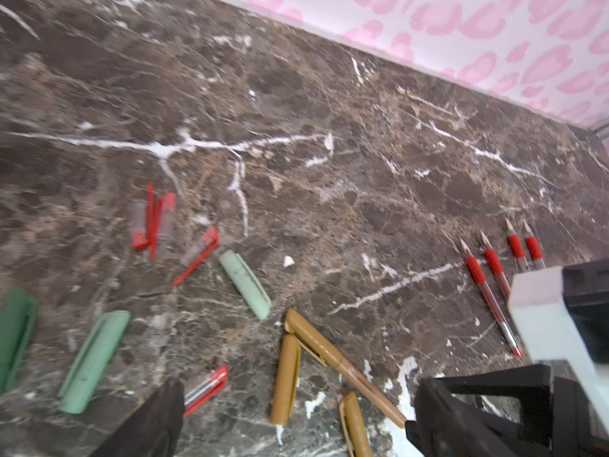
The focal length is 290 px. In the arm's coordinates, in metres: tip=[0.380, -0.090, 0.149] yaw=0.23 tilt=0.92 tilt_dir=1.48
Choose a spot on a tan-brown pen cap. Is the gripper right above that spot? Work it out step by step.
Tan-brown pen cap: at (353, 426)
Going straight down, the gripper lands at: (229, 372)
Error right in the picture ≈ 0.099 m
Error up in the picture ≈ -0.038 m
Picture right, in the arm's axes = (cos(yaw), sin(yaw)) = (cos(0.23), sin(0.23)) = (0.974, 0.228)
Picture up, in the arm's axes = (-sin(yaw), cos(yaw)) = (-0.228, 0.974)
Move = error right · picture right + error up · picture up = 0.099 · (0.974, 0.228) + (-0.038) · (-0.228, 0.974) = (0.105, -0.014) m
New position = tip + move = (0.380, -0.090) + (0.105, -0.014) = (0.485, -0.104) m
Distance to move = √(0.105² + (-0.014)²) = 0.106 m
Lined up (within 0.02 m)? 0.106 ≥ 0.02, so no
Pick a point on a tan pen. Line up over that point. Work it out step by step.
Tan pen: at (314, 341)
Going straight down, the gripper lands at: (229, 372)
Error right in the picture ≈ 0.064 m
Error up in the picture ≈ 0.021 m
Picture right, in the arm's axes = (cos(yaw), sin(yaw)) = (cos(0.23), sin(0.23)) = (0.974, 0.228)
Picture up, in the arm's axes = (-sin(yaw), cos(yaw)) = (-0.228, 0.974)
Move = error right · picture right + error up · picture up = 0.064 · (0.974, 0.228) + 0.021 · (-0.228, 0.974) = (0.058, 0.035) m
New position = tip + move = (0.380, -0.090) + (0.058, 0.035) = (0.438, -0.055) m
Distance to move = √(0.058² + 0.035²) = 0.068 m
Lined up already (within 0.02 m)? 0.068 ≥ 0.02, so no
